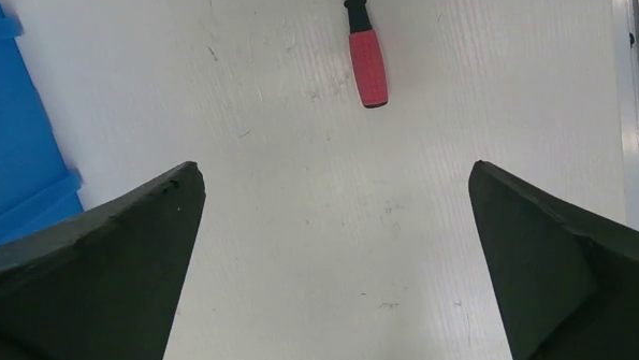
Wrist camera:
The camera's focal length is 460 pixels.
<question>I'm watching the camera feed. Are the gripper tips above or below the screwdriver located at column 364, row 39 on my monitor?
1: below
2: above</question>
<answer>1</answer>
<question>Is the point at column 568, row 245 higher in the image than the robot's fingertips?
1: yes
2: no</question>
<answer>2</answer>
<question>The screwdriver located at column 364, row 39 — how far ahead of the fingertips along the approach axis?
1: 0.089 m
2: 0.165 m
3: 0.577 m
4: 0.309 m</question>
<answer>2</answer>
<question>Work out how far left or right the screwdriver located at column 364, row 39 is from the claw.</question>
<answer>0.018 m right</answer>
